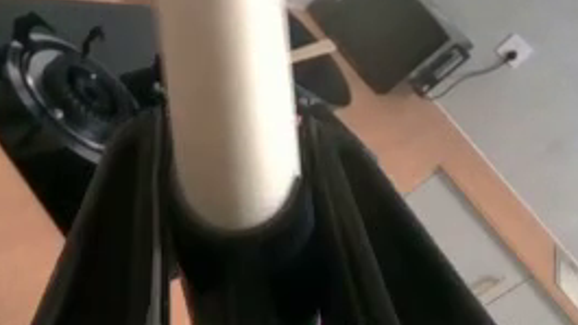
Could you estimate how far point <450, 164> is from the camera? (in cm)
I'd say 171 cm.

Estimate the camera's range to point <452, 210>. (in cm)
159 cm.

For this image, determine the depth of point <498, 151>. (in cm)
The depth is 200 cm.

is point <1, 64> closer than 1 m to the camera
Yes.

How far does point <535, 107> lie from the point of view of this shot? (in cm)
Point <535, 107> sits about 196 cm away.

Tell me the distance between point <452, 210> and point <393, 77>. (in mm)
Around 366 mm, point to point.

